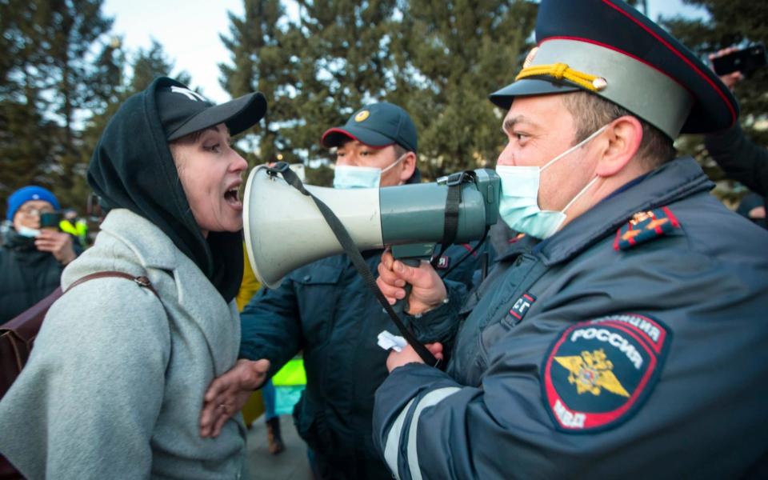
Camera distance of the point at 726,326?
(a) 792 millimetres
(b) 404 millimetres
Answer: b
Estimate the camera's range to the black hood.
(a) 297 millimetres
(b) 424 millimetres
(c) 862 millimetres
(d) 604 millimetres
Answer: d
How distant is the gold cord on cap seen at 566,74 from the megaphone shoulder strap seen at 355,259?
(a) 322 millimetres
(b) 150 millimetres
(c) 70 millimetres
Answer: a
Find the real distance, not the image one, between the point at 723,383 and the black baseball cap seen at 205,112.
(a) 617 millimetres
(b) 349 millimetres
(c) 197 millimetres
Answer: a
